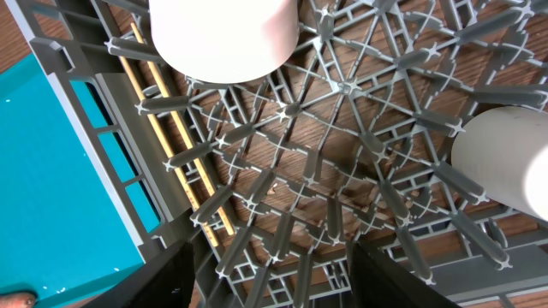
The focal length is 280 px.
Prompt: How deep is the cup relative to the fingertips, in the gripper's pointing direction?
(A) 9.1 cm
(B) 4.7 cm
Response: (A) 9.1 cm

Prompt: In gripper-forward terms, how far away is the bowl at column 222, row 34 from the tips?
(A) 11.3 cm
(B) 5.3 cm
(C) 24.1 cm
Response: (A) 11.3 cm

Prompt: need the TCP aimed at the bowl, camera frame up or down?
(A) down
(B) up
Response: (B) up

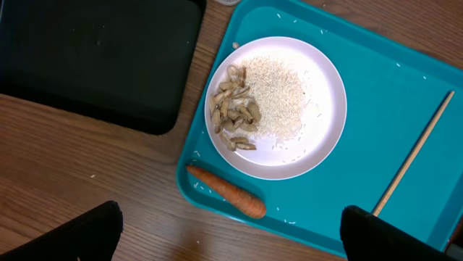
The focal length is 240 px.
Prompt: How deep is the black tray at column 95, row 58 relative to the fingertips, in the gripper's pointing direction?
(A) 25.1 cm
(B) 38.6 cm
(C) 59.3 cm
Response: (A) 25.1 cm

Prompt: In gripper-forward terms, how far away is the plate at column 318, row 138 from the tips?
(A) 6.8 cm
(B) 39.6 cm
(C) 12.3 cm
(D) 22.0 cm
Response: (D) 22.0 cm

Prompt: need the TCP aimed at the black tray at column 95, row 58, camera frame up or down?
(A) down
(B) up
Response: (B) up

